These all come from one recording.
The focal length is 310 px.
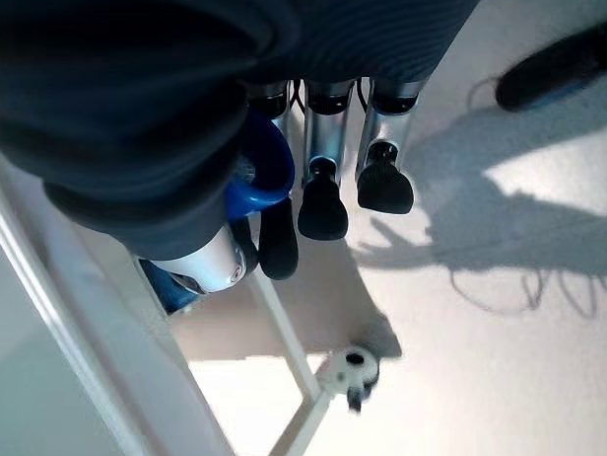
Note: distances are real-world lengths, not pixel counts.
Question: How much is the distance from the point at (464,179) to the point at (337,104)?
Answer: 49.7 cm.

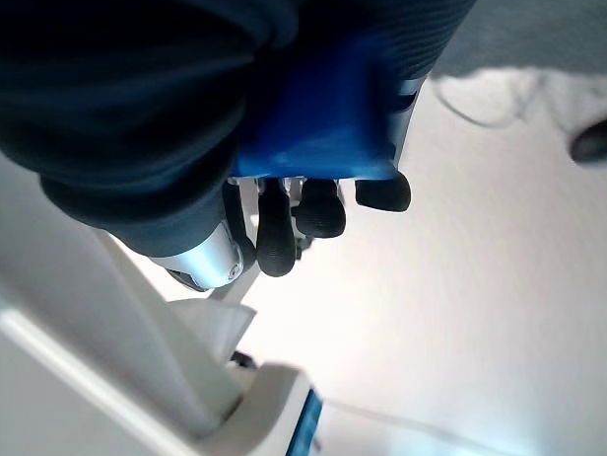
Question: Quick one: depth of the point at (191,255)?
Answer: 8.4 cm.

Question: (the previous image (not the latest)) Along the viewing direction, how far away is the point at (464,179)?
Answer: 55.6 cm.

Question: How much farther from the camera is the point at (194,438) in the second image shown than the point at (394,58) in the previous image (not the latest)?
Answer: 9.2 cm.

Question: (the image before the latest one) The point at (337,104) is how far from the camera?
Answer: 13.3 cm.

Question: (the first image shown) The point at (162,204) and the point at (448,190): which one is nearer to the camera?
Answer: The point at (162,204).

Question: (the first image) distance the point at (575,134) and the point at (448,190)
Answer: 17.8 cm.

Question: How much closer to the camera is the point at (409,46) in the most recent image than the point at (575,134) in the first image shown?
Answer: 39.3 cm.

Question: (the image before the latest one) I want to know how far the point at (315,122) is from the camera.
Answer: 13.8 cm.

